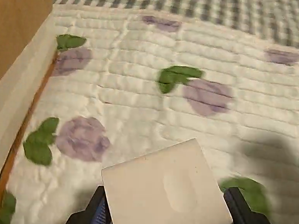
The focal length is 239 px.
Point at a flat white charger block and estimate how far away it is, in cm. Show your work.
Location: (167, 203)
Edges: (111, 219), (217, 184)
Apparent span = √((217 − 111)² + (219 − 184)²) = 112 px
Physical span ≈ 4.8 cm
Depth = focal length × physical span / apparent span = 239 × 4.8 / 112 = 10.2 cm
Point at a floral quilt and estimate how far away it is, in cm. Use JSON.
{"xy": [215, 99], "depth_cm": 20.3}
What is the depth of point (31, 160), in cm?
15.4
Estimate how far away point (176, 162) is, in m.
0.106
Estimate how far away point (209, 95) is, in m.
0.205
